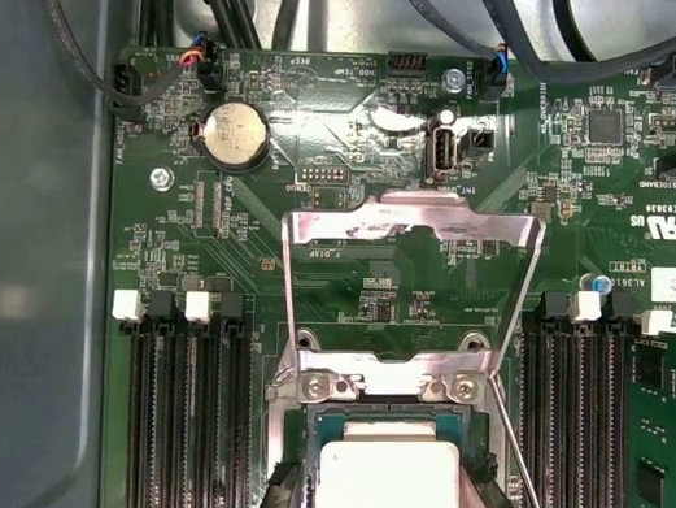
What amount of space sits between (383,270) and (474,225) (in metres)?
0.033

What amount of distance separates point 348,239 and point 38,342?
92 millimetres

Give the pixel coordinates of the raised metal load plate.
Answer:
[413,213]

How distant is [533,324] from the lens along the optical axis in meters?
0.163

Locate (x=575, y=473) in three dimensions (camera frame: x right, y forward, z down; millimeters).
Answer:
(76, 160, 70)

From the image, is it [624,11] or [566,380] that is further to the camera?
[624,11]

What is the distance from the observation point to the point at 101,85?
0.480 ft

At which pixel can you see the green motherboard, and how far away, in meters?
(365, 285), 0.167 meters

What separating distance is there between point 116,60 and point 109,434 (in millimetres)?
120

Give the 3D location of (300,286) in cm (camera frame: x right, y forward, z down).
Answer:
(-1.2, 16.6, 1.0)

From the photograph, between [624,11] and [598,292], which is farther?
[624,11]

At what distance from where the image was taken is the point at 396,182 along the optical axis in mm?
169

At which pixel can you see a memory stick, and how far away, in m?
[664,430], 0.142 m

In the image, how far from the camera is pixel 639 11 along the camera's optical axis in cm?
18.8

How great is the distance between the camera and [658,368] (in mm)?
146

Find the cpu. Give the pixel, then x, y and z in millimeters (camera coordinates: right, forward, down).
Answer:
(384, 500), at (14, 146, 71)

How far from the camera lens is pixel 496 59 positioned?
0.151m

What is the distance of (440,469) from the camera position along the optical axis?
0.482 feet

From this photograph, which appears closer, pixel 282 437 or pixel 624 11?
pixel 282 437

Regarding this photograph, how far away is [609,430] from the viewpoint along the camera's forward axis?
15.9 centimetres

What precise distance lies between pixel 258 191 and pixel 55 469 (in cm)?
9.9
